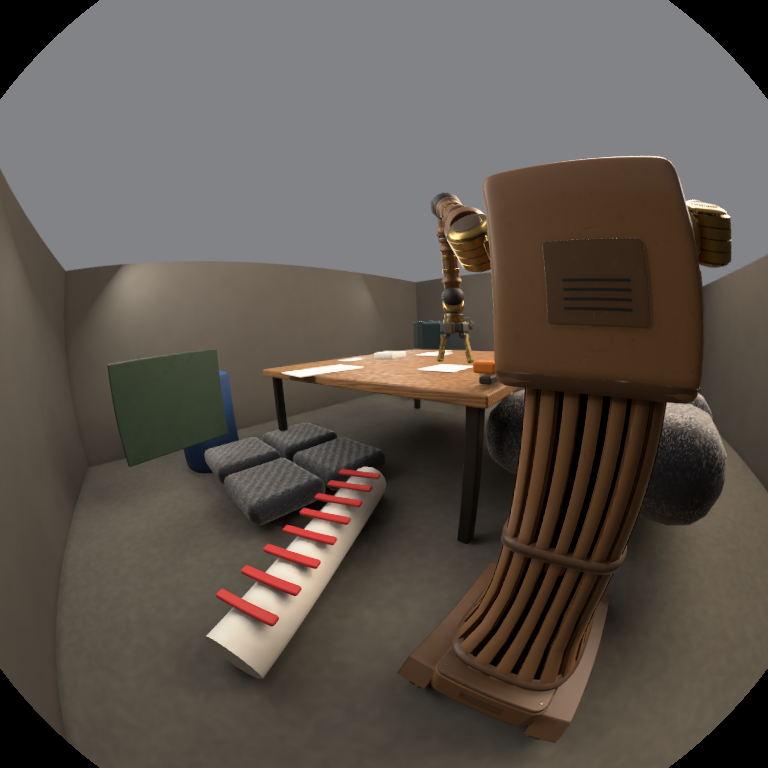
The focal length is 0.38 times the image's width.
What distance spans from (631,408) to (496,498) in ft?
4.333

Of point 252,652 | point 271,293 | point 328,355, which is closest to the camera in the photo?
point 252,652

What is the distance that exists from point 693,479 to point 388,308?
4304 mm

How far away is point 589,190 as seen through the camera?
0.262 meters

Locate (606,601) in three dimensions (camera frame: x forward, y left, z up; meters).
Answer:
(0.513, -0.686, -0.671)

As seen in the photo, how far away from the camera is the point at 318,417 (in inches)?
126.95

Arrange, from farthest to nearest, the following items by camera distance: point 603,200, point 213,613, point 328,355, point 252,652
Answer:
point 328,355
point 213,613
point 252,652
point 603,200

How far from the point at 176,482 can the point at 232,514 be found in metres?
0.702

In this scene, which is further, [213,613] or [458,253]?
[213,613]

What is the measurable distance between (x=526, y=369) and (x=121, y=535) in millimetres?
1921

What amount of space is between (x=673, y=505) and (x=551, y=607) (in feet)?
1.740

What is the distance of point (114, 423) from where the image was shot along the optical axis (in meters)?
1.803

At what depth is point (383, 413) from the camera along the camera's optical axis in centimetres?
328.6

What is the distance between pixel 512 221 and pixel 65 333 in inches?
123.68

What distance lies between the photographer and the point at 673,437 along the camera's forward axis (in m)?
0.529

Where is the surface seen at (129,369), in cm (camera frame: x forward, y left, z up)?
(107.1, 130.6, 7.4)

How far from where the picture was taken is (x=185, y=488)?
1.548 m

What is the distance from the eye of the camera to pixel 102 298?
161.0 cm

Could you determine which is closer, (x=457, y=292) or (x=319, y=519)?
(x=457, y=292)

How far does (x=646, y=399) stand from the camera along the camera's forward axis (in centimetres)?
26.9

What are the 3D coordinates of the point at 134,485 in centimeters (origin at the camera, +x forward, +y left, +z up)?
(146.7, 184.0, -74.9)

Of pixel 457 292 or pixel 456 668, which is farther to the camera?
pixel 457 292

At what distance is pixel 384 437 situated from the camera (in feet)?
8.274
